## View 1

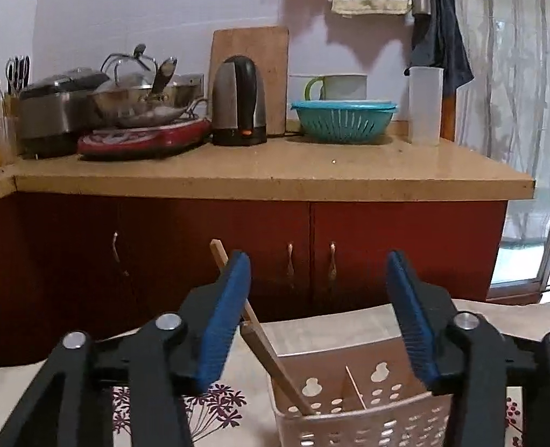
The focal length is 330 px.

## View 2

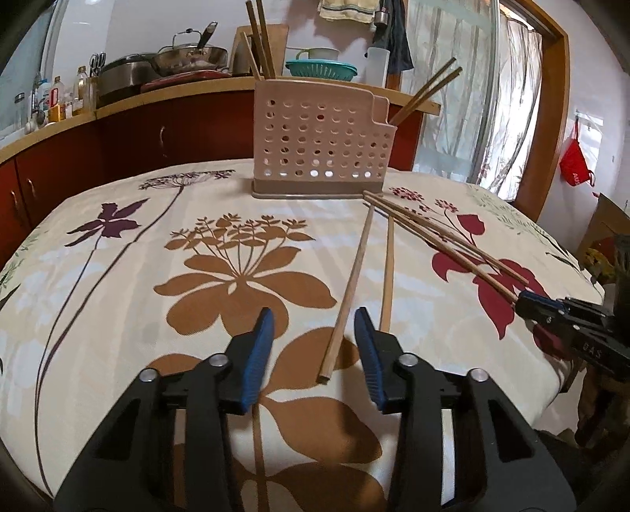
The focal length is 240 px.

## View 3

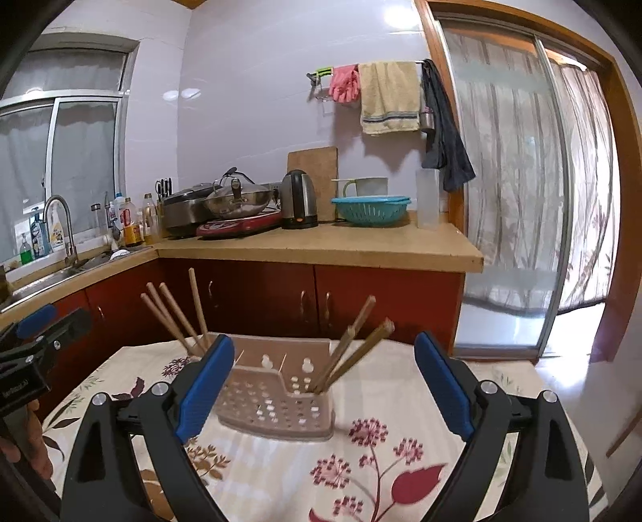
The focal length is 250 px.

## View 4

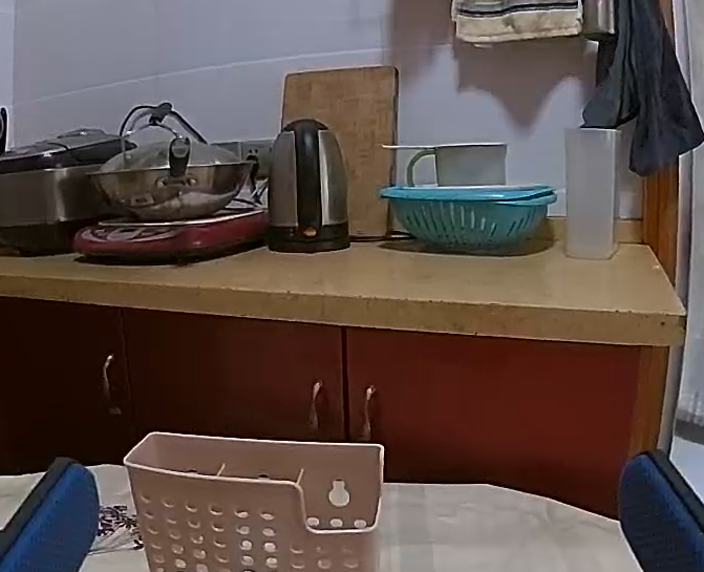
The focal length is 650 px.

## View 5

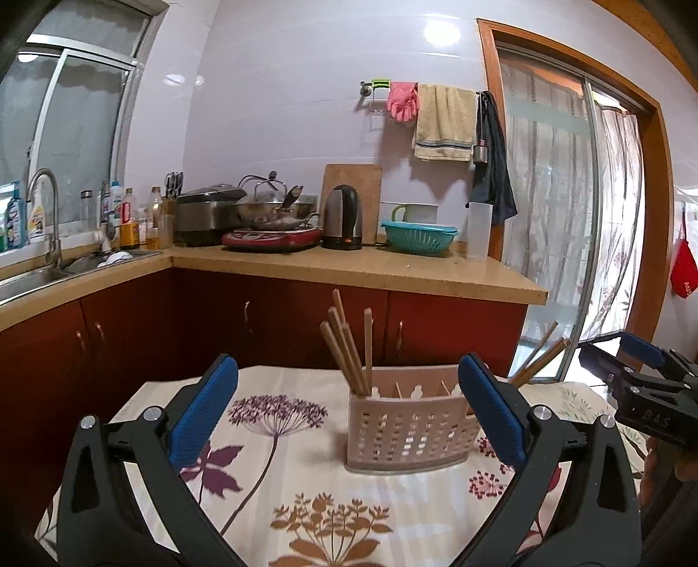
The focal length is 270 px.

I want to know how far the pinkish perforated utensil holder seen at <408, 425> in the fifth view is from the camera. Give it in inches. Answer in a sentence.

Looking through the camera, the pinkish perforated utensil holder seen at <408, 425> in the fifth view is about 10.5 inches away.

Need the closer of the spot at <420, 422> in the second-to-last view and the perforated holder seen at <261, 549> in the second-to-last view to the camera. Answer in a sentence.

Comparing the spot at <420, 422> in the second-to-last view with the perforated holder seen at <261, 549> in the second-to-last view, the nearer to the camera is the perforated holder seen at <261, 549> in the second-to-last view.

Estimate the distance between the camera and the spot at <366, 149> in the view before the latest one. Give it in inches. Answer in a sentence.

The scene depth at the spot at <366, 149> in the view before the latest one is 49.5 inches.

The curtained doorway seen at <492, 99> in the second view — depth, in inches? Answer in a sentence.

In camera coordinates, the curtained doorway seen at <492, 99> in the second view has a depth of 38.4 inches.

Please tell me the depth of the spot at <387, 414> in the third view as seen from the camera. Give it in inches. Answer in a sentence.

By my estimate, the spot at <387, 414> in the third view is 12.7 inches from the camera.

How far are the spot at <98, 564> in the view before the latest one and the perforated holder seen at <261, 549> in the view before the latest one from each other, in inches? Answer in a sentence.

Going straight from the spot at <98, 564> in the view before the latest one to the perforated holder seen at <261, 549> in the view before the latest one covers 8.3 inches.

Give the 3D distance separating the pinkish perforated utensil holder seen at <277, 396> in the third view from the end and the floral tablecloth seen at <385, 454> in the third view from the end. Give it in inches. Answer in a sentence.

A string stretched from the pinkish perforated utensil holder seen at <277, 396> in the third view from the end to the floral tablecloth seen at <385, 454> in the third view from the end would measure 6.6 inches.

